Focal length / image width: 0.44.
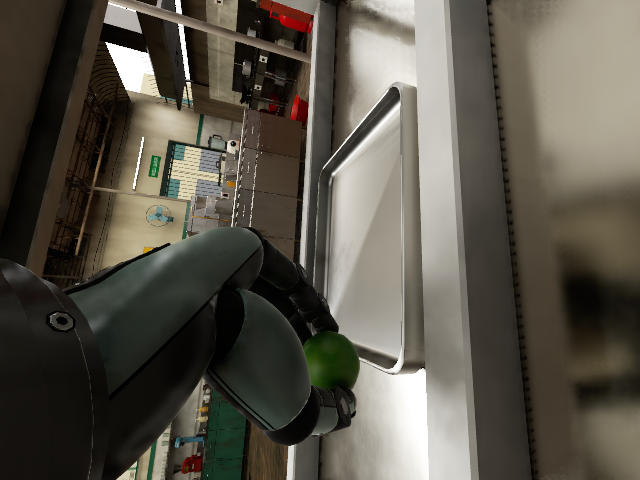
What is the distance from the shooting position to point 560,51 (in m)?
0.135

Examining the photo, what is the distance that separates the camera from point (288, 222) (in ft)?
11.083

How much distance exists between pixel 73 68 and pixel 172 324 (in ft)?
1.432

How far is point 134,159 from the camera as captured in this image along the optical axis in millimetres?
6418

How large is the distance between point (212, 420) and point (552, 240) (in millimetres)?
6537

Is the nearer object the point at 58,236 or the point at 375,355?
the point at 375,355

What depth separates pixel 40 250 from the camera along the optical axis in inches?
12.39

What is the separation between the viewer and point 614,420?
10.3 cm

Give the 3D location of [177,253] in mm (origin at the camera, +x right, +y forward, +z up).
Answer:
(-42, 87, -4)

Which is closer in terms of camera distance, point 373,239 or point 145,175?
point 373,239

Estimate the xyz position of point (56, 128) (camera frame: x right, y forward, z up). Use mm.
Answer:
(-291, 328, 123)

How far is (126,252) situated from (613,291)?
7174mm

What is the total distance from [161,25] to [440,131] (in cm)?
528.5

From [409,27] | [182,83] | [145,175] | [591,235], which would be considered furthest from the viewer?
[145,175]

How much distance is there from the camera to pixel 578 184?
0.400 feet

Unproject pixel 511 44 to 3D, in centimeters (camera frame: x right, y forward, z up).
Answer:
(10.3, 16.0, 10.5)

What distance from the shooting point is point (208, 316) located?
7.6 cm

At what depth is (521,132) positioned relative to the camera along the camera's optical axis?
14.9 centimetres

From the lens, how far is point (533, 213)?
13.8cm

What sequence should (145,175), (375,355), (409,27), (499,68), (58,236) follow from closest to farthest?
1. (499,68)
2. (375,355)
3. (409,27)
4. (58,236)
5. (145,175)

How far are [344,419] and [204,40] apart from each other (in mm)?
6350

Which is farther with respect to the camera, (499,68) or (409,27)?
(409,27)

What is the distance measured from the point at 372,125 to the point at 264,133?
3471mm
